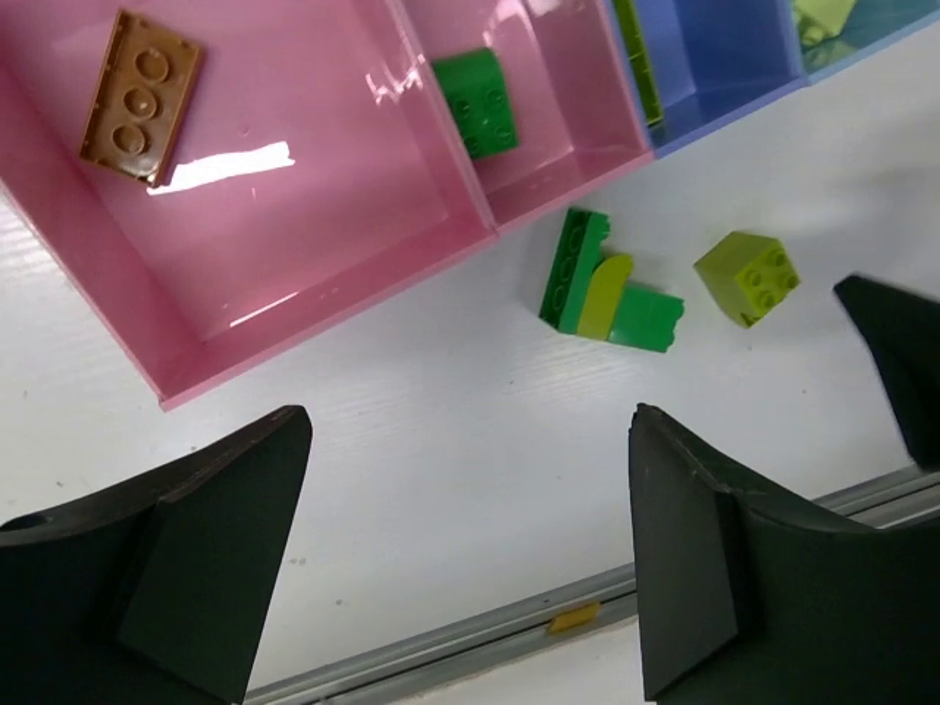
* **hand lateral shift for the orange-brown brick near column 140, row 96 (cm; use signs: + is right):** -13.5
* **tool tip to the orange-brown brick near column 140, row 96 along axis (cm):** 15.5
